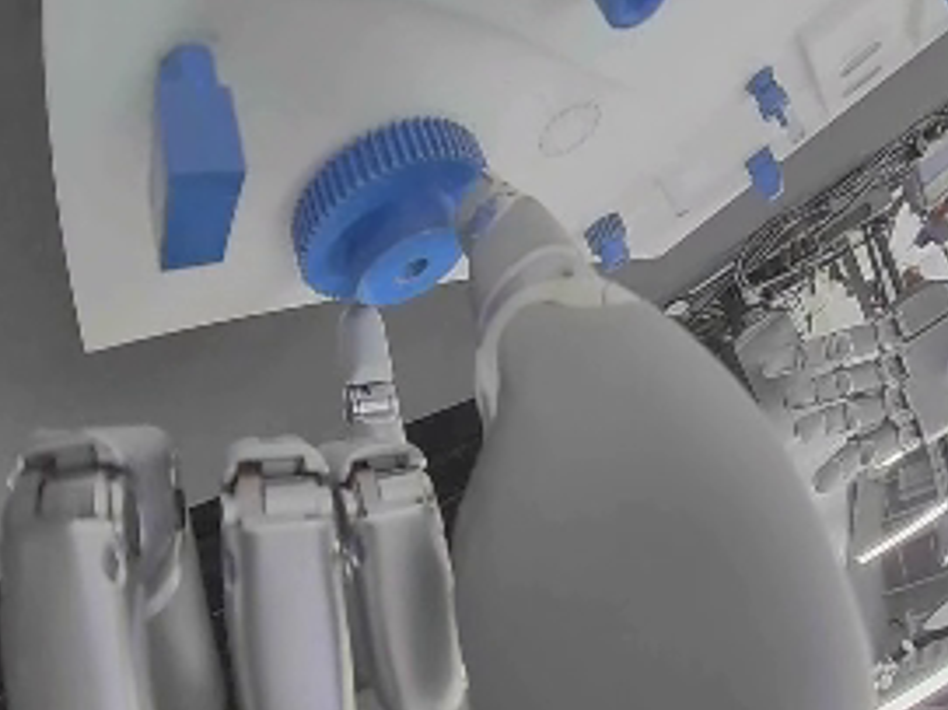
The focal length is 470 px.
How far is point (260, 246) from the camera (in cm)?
12.7
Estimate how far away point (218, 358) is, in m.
0.184
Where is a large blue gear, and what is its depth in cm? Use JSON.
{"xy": [372, 222], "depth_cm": 12.0}
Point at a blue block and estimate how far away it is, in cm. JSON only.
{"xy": [204, 169], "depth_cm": 6.1}
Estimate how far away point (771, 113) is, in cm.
17.1
